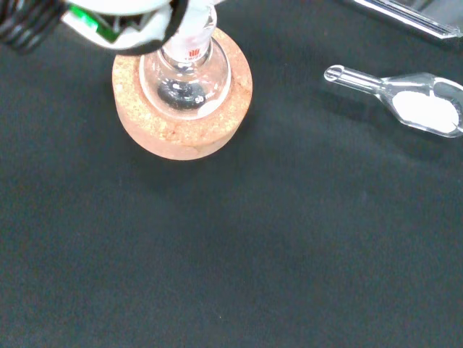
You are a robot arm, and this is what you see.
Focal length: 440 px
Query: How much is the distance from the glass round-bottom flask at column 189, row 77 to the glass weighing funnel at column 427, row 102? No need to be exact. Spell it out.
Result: six inches
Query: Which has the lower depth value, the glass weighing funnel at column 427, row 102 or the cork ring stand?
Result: the cork ring stand
